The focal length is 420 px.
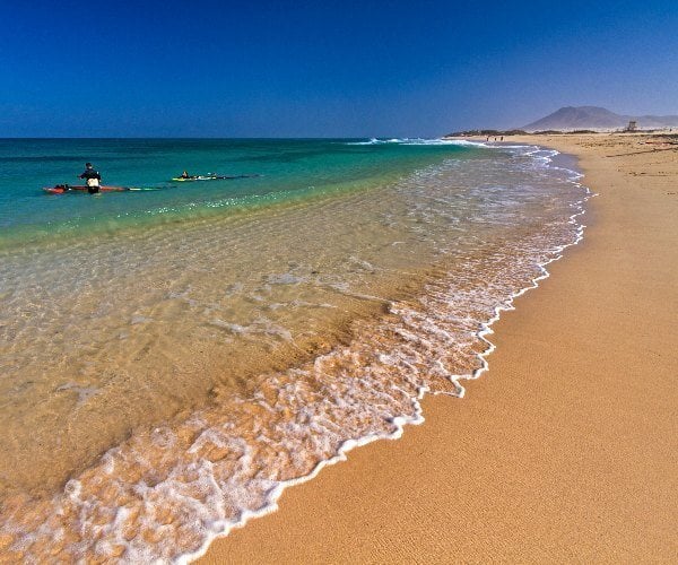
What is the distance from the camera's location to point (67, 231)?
1215 cm

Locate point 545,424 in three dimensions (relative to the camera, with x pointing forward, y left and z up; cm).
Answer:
(357, -174, -120)

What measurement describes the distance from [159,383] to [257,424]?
136 centimetres

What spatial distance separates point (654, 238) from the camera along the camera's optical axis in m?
8.91

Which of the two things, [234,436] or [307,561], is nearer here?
[307,561]

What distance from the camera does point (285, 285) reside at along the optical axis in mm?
7266

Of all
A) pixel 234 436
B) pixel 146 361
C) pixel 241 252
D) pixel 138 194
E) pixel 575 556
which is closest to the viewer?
pixel 575 556

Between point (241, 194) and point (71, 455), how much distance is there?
663 inches

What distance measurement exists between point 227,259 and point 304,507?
6850 millimetres

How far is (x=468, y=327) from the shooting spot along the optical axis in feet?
18.0

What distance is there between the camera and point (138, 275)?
8070 millimetres

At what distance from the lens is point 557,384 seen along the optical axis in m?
4.12

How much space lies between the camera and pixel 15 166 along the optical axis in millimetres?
38406

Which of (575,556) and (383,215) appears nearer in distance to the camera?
(575,556)

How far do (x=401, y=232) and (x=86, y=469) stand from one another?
8735 millimetres

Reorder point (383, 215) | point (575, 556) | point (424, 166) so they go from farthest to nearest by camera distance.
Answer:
point (424, 166)
point (383, 215)
point (575, 556)

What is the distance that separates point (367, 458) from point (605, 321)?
3856 mm

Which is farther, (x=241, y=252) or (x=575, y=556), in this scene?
(x=241, y=252)

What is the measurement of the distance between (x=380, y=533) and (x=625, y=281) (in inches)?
238

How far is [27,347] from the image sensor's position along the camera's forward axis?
5301mm

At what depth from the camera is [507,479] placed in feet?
9.90

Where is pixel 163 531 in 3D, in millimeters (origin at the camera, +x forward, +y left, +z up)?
(2723, 1129, -1601)

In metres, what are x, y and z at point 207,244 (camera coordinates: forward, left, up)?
(10.39, 3.23, 0.93)
